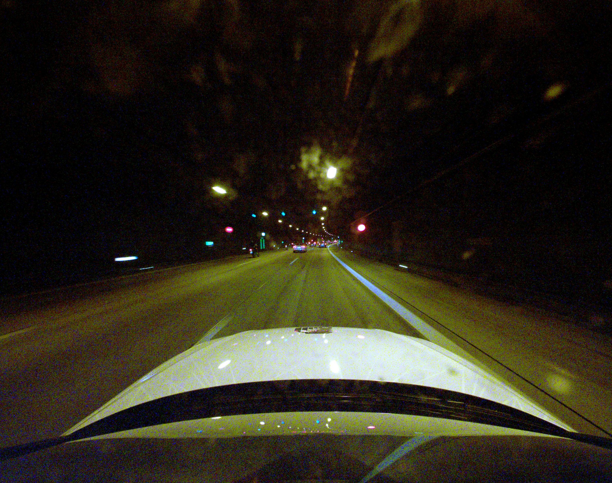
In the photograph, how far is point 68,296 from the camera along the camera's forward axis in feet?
21.7

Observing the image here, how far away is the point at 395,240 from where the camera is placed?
16007 millimetres

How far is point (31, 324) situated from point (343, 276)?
8.50m

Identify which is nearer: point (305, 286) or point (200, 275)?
point (305, 286)

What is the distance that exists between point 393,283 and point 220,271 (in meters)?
8.63

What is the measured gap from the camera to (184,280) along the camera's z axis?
30.6 ft

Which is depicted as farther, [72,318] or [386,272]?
[386,272]

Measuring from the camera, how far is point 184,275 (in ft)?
35.1

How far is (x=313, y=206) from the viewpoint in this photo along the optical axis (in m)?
24.5

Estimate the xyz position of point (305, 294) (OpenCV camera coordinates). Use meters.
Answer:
(-0.14, 1.54, 6.49)

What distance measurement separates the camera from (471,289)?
6.72 m

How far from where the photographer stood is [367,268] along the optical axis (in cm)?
1273

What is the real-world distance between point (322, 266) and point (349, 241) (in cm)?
2885

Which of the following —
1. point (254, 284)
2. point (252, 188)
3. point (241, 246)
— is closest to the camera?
point (254, 284)

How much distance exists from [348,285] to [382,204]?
1240 cm

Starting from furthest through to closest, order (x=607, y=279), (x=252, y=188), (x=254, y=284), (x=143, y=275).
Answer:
(x=252, y=188), (x=143, y=275), (x=254, y=284), (x=607, y=279)

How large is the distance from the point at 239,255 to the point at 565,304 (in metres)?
25.6

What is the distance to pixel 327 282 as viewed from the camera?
8375mm

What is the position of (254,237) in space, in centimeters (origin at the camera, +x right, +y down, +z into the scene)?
(-927, -47, 3812)

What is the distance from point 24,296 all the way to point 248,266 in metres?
8.89

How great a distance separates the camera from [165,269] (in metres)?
13.0

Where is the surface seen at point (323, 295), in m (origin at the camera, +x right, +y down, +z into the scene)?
(0.36, 1.52, 6.33)

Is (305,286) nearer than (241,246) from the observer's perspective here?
Yes
